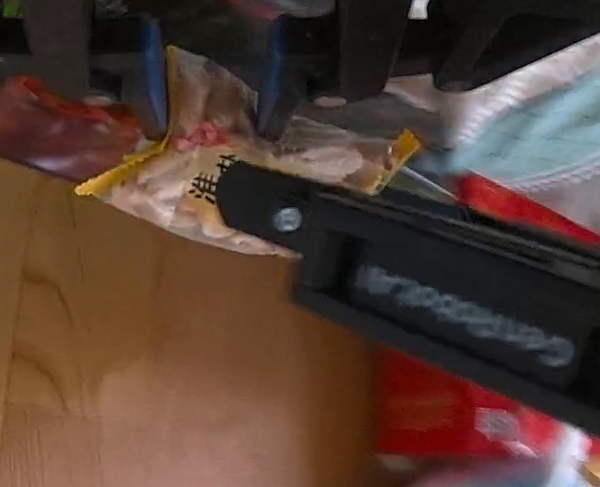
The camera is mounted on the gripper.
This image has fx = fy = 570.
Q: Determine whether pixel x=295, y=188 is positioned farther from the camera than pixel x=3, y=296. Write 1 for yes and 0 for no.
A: 0
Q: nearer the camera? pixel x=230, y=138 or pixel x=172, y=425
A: pixel x=230, y=138
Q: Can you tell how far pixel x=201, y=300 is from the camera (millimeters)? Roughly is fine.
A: roughly 387 mm
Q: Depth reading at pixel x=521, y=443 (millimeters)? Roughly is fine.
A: roughly 361 mm
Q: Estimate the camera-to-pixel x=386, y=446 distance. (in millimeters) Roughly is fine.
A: roughly 407 mm
